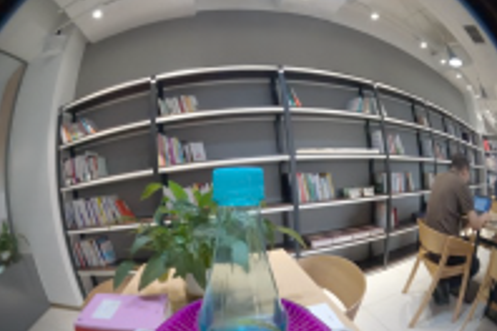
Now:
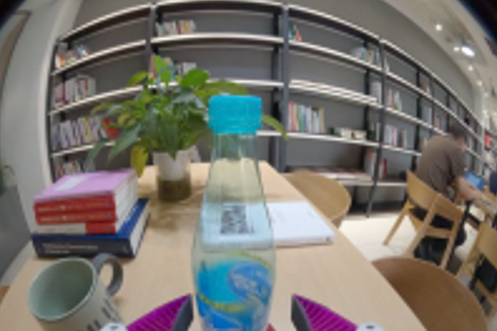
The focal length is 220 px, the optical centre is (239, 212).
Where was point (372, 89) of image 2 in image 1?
[374, 139]
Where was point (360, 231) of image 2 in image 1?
[379, 284]
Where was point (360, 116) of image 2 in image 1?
[366, 171]
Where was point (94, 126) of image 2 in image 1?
[108, 208]
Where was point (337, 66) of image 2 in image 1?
[337, 124]
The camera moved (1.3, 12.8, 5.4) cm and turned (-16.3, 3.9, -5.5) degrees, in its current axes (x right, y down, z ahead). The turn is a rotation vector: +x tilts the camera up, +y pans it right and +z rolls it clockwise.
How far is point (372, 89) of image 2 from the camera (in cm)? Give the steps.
Match in image 1: (374, 139)
Lens distortion: too large to triangulate
Estimated depth ≈ 170.6 cm
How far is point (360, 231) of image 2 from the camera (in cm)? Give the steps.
Match in image 1: (379, 284)
Lens distortion: too large to triangulate
Estimated depth ≈ 187.8 cm
